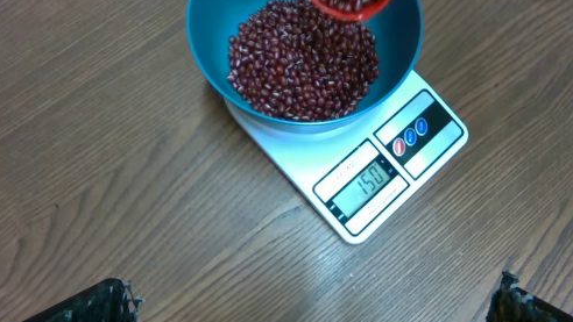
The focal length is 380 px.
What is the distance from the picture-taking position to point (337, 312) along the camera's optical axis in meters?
0.308

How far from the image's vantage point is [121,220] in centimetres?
33.5

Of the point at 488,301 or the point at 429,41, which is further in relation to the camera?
the point at 429,41

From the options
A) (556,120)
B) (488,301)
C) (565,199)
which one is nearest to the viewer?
(488,301)

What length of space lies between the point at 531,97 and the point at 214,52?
0.303 m

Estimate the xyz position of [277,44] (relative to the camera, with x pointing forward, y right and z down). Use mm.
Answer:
(314, -7, -96)

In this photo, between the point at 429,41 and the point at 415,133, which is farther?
the point at 429,41

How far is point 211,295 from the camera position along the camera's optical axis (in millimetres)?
315

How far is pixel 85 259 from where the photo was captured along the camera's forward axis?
12.85 inches

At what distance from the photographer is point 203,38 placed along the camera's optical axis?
0.932ft

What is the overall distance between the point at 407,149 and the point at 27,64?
0.367 metres

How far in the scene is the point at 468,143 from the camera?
13.54 inches

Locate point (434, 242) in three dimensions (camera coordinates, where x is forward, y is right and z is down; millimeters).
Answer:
(320, 130, 71)

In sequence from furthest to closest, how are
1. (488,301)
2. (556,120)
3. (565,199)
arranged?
(556,120)
(565,199)
(488,301)

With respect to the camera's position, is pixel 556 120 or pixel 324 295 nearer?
pixel 324 295

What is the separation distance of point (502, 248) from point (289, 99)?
0.742 feet

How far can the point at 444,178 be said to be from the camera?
1.100 feet

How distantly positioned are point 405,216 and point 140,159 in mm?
243

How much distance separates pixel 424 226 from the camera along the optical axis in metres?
0.324

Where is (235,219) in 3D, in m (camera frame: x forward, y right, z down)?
(0.332, -0.043, 0.051)

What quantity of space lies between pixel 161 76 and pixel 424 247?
0.291 m

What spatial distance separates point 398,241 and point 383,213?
0.031 meters

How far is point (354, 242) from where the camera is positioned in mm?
309
